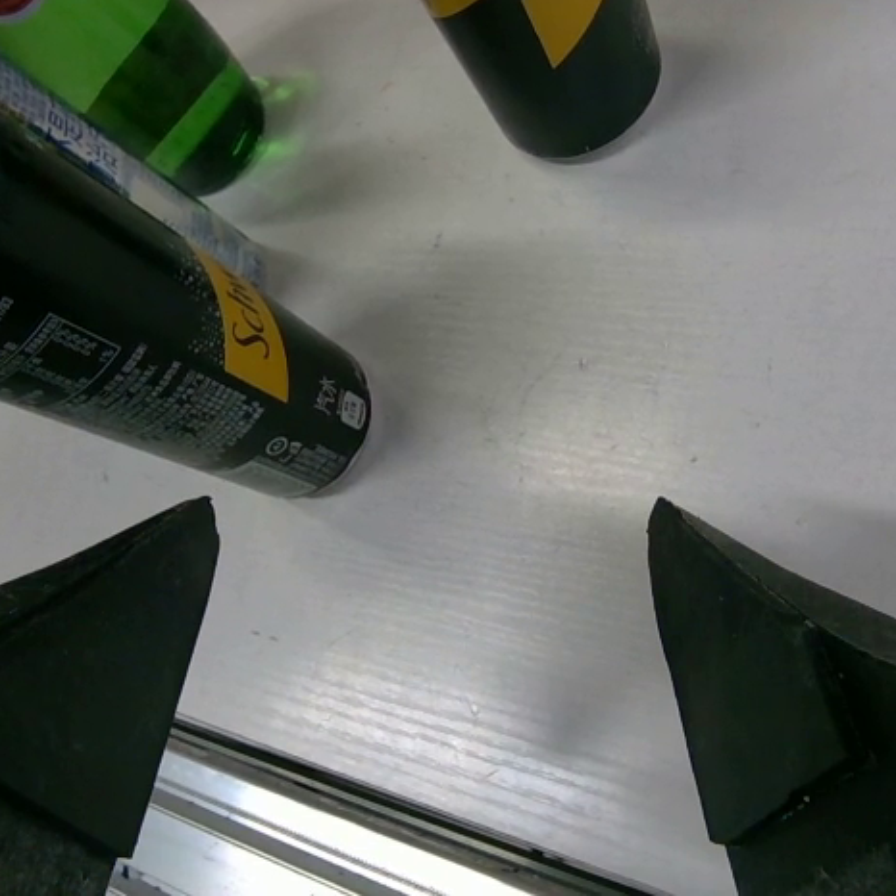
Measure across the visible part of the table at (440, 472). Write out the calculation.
Actual size ≈ 27.3 cm
Edge pixels: (440, 39), (440, 808)
Size in the image = 808 − 39 = 769 px
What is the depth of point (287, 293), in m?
0.294
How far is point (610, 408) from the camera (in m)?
0.226
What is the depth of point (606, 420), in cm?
22.6
